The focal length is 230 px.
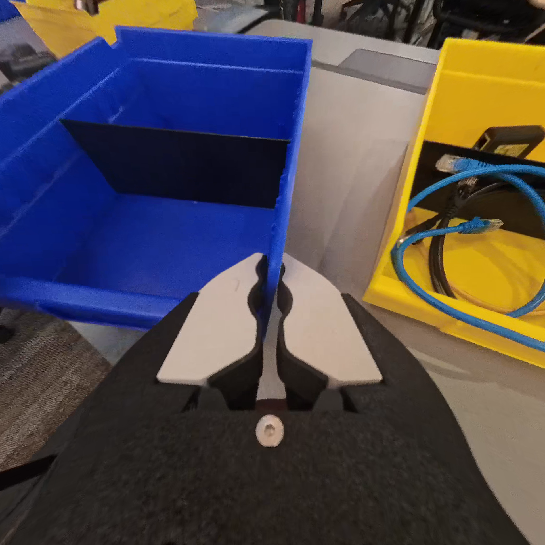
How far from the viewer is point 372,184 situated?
295 mm

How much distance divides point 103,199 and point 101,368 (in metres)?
0.881

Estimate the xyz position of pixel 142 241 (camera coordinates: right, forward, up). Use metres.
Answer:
(-0.129, 0.227, 0.031)

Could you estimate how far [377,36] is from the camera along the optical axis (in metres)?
2.010

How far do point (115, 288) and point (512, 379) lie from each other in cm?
34.1

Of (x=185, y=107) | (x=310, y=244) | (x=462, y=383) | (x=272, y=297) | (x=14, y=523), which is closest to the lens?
(x=272, y=297)

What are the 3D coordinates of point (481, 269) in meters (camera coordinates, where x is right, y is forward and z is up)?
(0.209, 0.229, 0.003)

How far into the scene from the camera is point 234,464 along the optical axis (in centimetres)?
4.4

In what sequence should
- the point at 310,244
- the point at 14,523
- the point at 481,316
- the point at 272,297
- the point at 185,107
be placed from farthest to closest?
the point at 14,523 > the point at 185,107 > the point at 310,244 > the point at 481,316 > the point at 272,297

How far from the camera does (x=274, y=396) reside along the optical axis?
18.7cm

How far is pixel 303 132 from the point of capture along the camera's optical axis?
13.87 inches

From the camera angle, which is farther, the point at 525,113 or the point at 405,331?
the point at 525,113

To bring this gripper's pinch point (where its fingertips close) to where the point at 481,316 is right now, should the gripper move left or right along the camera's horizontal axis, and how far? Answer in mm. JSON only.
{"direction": "right", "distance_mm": 146}

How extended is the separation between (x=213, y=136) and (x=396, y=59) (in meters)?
0.498

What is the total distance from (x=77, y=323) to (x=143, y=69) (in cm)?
29.0

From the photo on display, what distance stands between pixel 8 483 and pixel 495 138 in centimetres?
83.6

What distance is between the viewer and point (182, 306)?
87 millimetres

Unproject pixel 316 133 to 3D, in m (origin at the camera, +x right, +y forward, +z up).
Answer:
(0.068, 0.350, 0.213)

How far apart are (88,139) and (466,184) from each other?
34.5 cm

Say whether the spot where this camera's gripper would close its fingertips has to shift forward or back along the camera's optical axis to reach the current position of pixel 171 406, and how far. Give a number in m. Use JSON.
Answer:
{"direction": "back", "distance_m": 0.087}

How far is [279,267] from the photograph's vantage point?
0.362ft

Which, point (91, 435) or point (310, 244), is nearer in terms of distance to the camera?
point (91, 435)

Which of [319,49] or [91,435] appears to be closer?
[91,435]

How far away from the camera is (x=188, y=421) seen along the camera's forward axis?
0.051 meters

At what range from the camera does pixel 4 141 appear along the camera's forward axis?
16.6 centimetres

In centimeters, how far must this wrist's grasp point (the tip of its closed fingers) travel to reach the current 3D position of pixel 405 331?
15.1

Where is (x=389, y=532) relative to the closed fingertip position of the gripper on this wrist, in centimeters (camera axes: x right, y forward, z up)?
(2.0, -10.6, -5.2)
